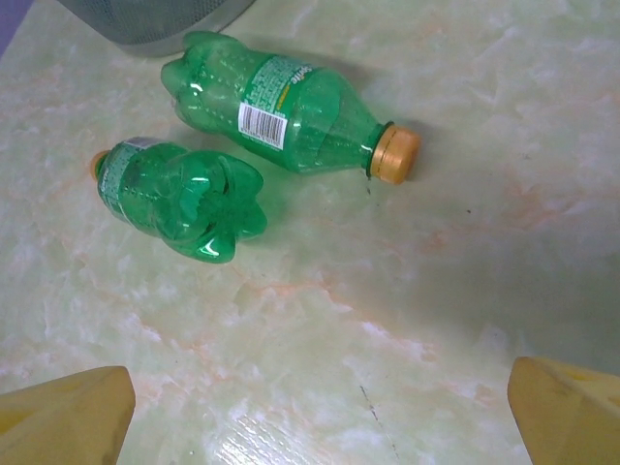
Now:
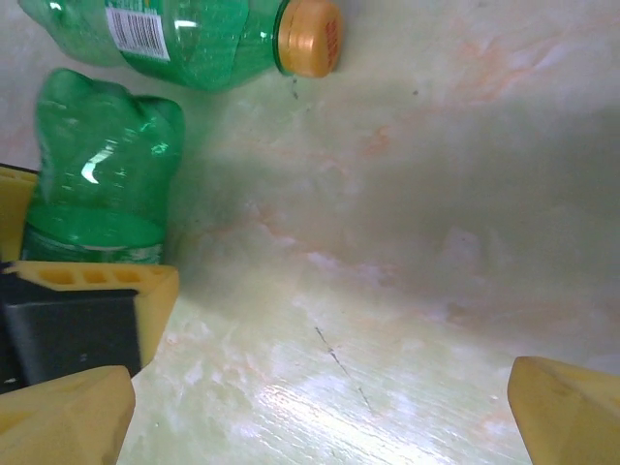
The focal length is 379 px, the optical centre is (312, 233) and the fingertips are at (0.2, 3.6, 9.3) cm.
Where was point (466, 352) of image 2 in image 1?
[489, 427]
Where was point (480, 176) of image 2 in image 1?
[514, 286]
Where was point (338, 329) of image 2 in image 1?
[380, 391]
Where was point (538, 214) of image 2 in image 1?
[556, 325]
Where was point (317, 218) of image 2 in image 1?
[373, 294]
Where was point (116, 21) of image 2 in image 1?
[247, 113]
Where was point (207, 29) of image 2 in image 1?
[321, 135]
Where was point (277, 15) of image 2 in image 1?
[377, 137]
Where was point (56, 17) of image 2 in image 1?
[191, 93]
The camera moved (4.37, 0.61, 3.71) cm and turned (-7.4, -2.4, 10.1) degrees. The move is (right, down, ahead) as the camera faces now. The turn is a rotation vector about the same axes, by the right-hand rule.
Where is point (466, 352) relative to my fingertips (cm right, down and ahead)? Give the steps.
Match in image 1: (489, 427)
Lens distortion: small
Corrected for the turn = (489, 427) rotated by (7.4, 2.4, -10.1) degrees = (526, 339)
Disparity in x = 526 − 466 = 60 px
Pixels from centre = 526 − 312 = 214 px
Depth = (focal length × move right − pixels from centre × move ahead) ÷ disparity = (379 × 4.37 − 214 × 3.71) ÷ 60 = (1656.23 − 793.94) ÷ 60 = 862.29 ÷ 60 = 14.4 cm
Right of the camera = (x − centre x) × depth ÷ focal length = (466 − 312) × 14.4 ÷ 379 = 5.9 cm
Down from the camera = (y − centre y) × depth ÷ focal length = (352 − 233) × 14.4 ÷ 379 = 4.5 cm
From the fingertips = (right, down, depth) − fingertips = (5.9, 4.5, 14.4) − (0.2, 3.6, 9.3) = (5.7, 0.9, 5.1) cm
Between the fingers? no
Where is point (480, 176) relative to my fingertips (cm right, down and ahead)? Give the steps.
Match in image 1: (514, 286)
Lens distortion: small
Corrected for the turn = (514, 286) rotated by (7.4, 2.4, -10.1) degrees = (536, 199)
Disparity in x = 536 − 480 = 56 px
Pixels from centre = 536 − 312 = 224 px
Depth = (focal length × move right − pixels from centre × move ahead) ÷ disparity = (379 × 4.37 − 224 × 3.71) ÷ 56 = (1656.23 − 831.04) ÷ 56 = 825.19 ÷ 56 = 14.7 cm
Right of the camera = (x − centre x) × depth ÷ focal length = (480 − 312) × 14.7 ÷ 379 = 6.5 cm
Down from the camera = (y − centre y) × depth ÷ focal length = (176 − 233) × 14.7 ÷ 379 = -2.2 cm
From the fingertips = (right, down, depth) − fingertips = (6.5, -2.2, 14.7) − (0.2, 3.6, 9.3) = (6.3, -5.8, 5.4) cm
Between the fingers? no
